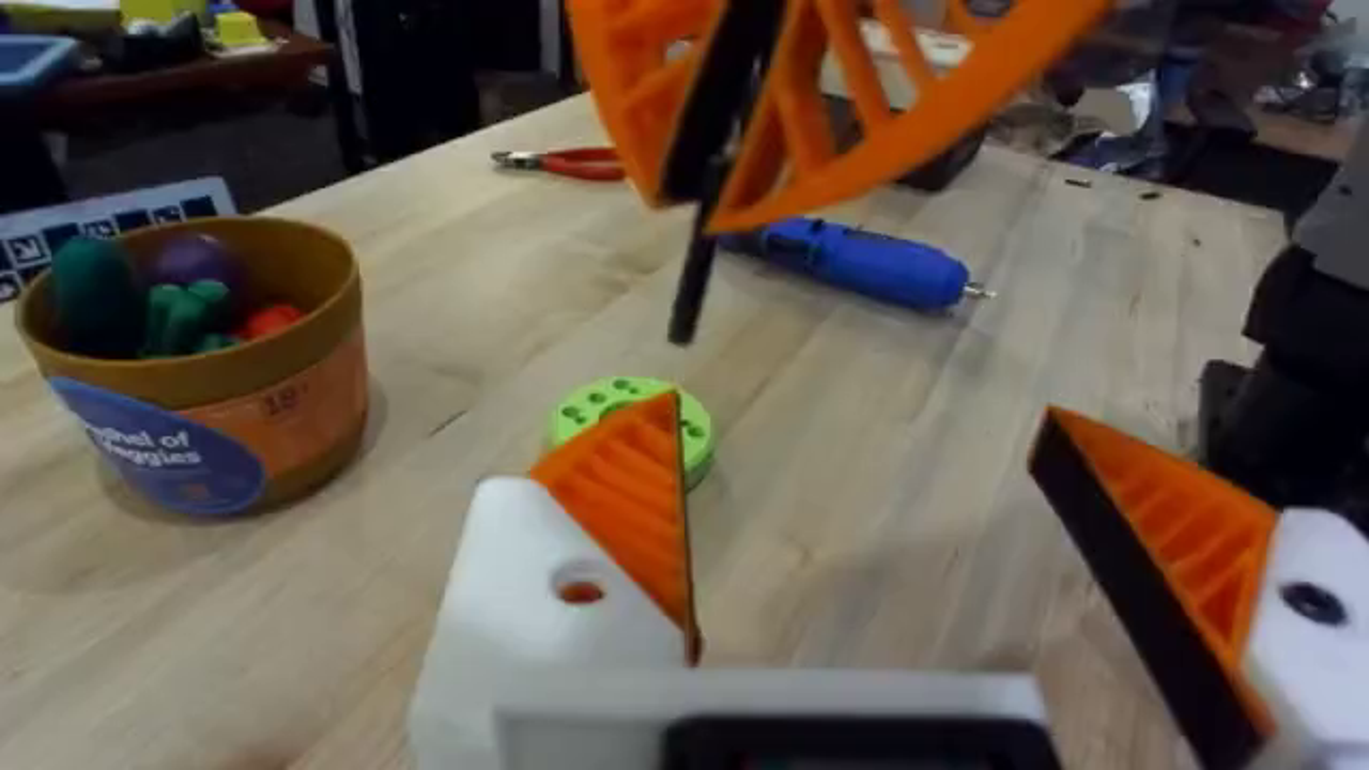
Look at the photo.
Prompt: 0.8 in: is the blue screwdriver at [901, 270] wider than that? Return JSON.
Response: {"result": true}

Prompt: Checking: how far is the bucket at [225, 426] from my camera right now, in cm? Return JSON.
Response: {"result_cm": 33.7}

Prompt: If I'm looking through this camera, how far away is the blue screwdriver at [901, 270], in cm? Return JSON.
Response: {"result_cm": 56.2}

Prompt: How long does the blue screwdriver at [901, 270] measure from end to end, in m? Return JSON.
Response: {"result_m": 0.199}

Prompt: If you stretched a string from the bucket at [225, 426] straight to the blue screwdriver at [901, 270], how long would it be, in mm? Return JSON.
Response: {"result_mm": 434}

